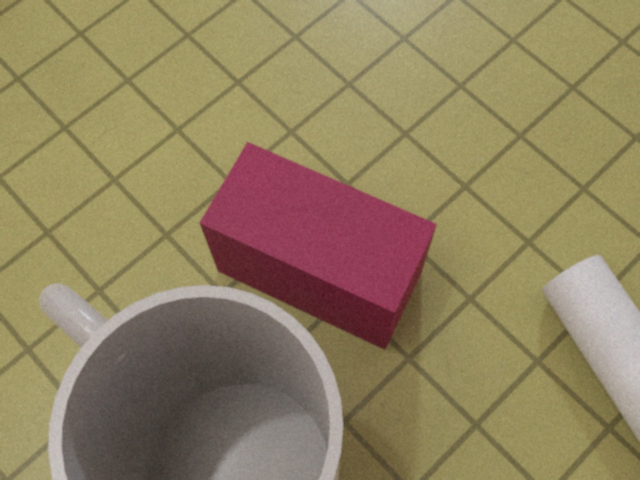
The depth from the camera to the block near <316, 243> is 27 centimeters.
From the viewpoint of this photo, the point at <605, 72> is 35 centimeters away.
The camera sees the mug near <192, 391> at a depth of 28 centimeters.
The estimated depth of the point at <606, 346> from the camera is 28 centimeters.
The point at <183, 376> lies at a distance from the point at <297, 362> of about 6 centimeters.
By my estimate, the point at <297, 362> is 22 centimeters from the camera.
